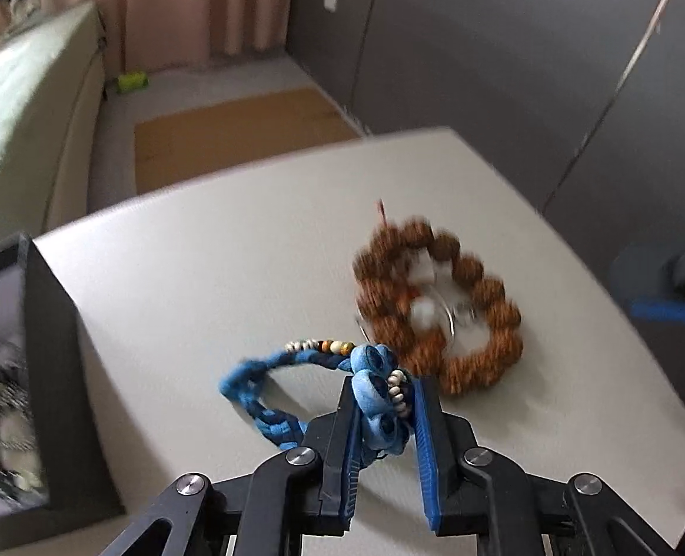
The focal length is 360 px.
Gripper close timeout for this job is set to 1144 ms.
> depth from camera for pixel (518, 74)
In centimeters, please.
approximately 53 centimetres
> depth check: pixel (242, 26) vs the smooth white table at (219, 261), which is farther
pixel (242, 26)
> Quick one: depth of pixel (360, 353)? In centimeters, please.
approximately 12 centimetres
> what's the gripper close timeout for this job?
The gripper close timeout is 1144 ms.
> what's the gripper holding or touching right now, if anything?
a blue fabric bracelet with small beads
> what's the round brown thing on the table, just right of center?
It's a bracelet made of rough brown beads.
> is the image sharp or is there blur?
The image is a bit soft, with noticeable motion blur on the items on the table.
